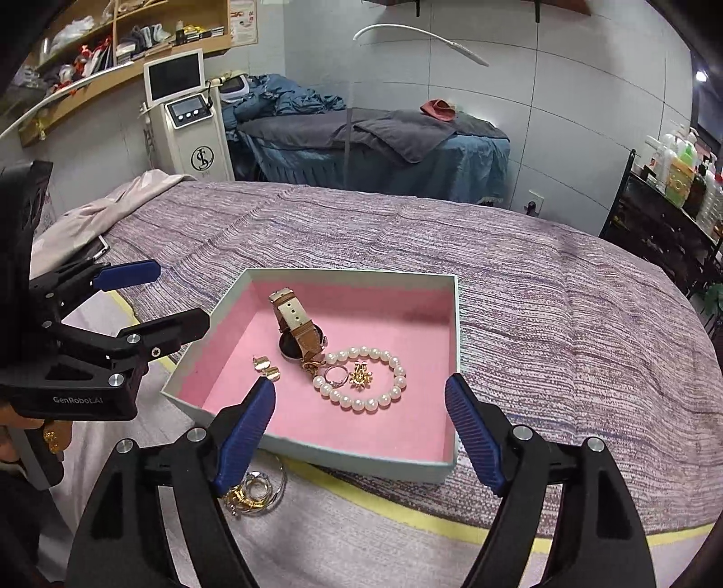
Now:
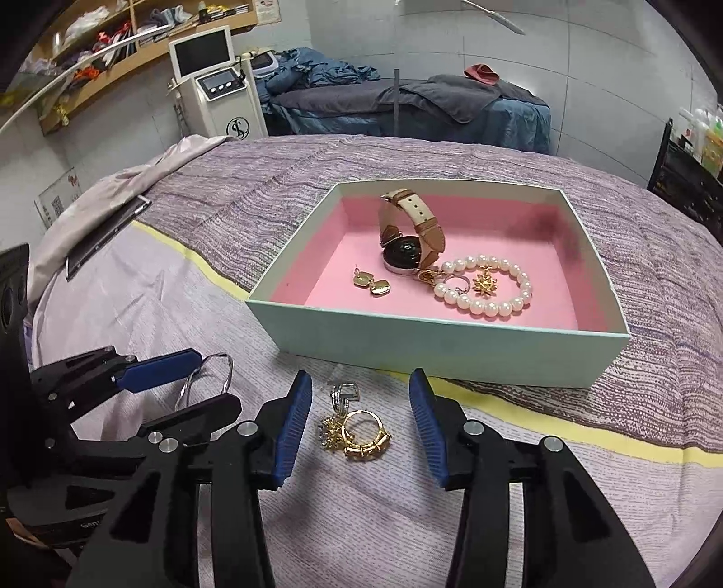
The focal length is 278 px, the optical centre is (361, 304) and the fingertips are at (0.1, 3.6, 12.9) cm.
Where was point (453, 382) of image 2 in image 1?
[314, 466]
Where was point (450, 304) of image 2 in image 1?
[324, 396]
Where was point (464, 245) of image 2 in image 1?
[355, 331]
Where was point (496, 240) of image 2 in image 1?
[389, 324]
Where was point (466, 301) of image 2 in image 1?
[336, 395]
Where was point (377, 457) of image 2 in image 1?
[263, 513]
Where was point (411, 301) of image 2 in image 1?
[294, 390]
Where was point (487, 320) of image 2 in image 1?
[354, 413]
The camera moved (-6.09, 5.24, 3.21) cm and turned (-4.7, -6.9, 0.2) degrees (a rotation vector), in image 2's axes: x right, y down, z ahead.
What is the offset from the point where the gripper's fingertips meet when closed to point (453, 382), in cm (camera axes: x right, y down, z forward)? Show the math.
Match in image 1: (314, 466)
Lens distortion: too large to triangulate
Depth ≈ 14.1 cm
Right of the camera ≈ 5.0 cm
Down from the camera ≈ 4.2 cm
From the fingertips = (right, down, depth) − fingertips = (5.0, 4.2, 14.1) − (0.1, 3.6, 12.9) = (4.9, 0.6, 1.2) cm
Is that point where the fingertips would close? maybe
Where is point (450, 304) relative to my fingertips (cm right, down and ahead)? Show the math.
Match in image 1: (324, 396)
Lens distortion: small
Corrected for the turn = (324, 396) rotated by (4.7, 6.9, -0.2) degrees = (358, 371)
Disparity in x = 358 − 450 = -92 px
Pixels from centre = 358 − 361 = -3 px
Depth = (focal length × move right − pixels from centre × move ahead) ÷ disparity = (278 × (-6.09) − (-3) × 3.21) ÷ (-92) = (-1693.02 − (-9.63)) ÷ (-92) = -1683.39 ÷ (-92) = 18.3 cm
Right of the camera ≈ 6.1 cm
Down from the camera ≈ 0.0 cm
From the fingertips = (right, down, depth) − fingertips = (6.1, 0.0, 18.3) − (0.1, 3.6, 12.9) = (6.0, -3.6, 5.4) cm
Is that point where the fingertips would close? no
